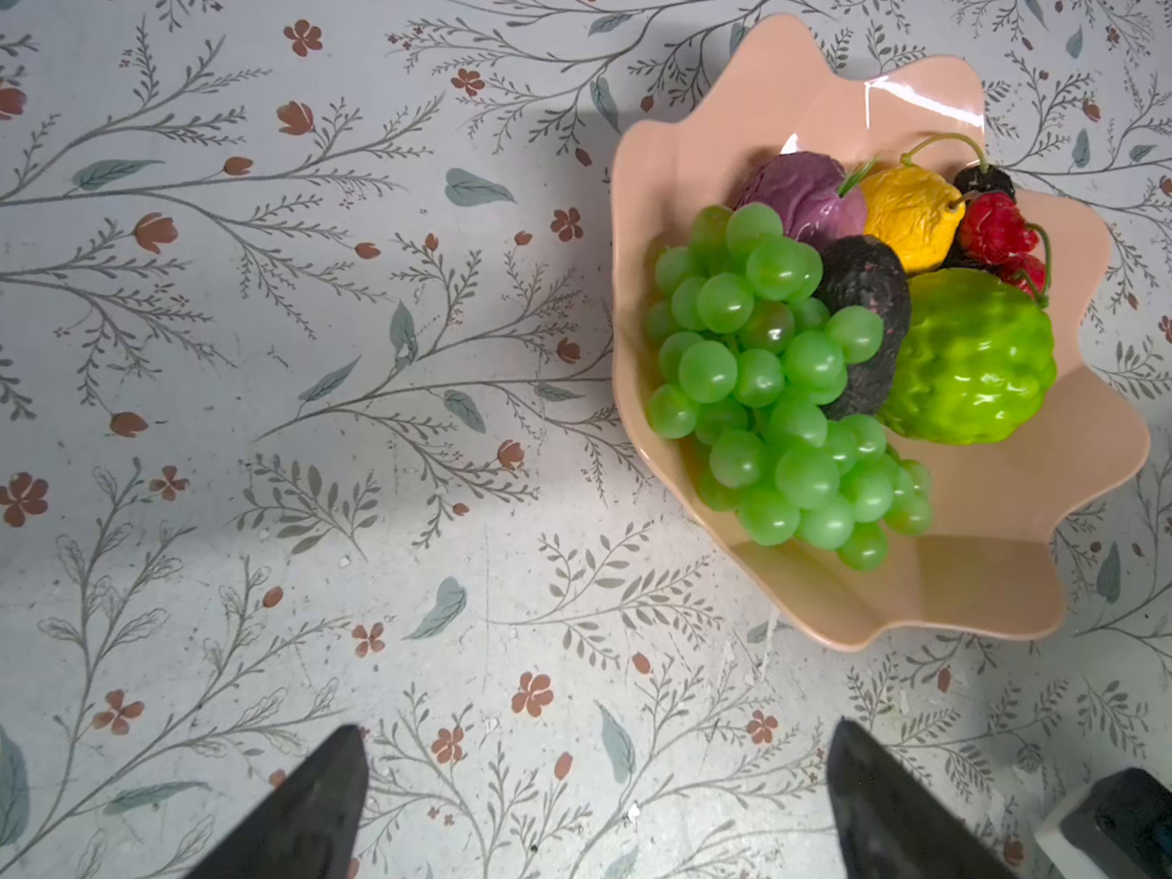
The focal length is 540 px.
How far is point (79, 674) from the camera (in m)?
0.189
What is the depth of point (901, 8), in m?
0.347
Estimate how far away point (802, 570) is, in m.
0.205
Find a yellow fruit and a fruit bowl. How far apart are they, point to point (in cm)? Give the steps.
Yellow fruit: pixel (912, 201), depth ~ 23.4 cm
Fruit bowl: pixel (971, 576), depth ~ 22.5 cm
Difference across the image ~ 15.1 cm
Depth difference = 23.4 - 22.5 = 0.9 cm
Straight-line distance = sqrt(difference across the image**2 + depth difference**2) = sqrt(15.1**2 + 0.9**2) = 15.1 cm
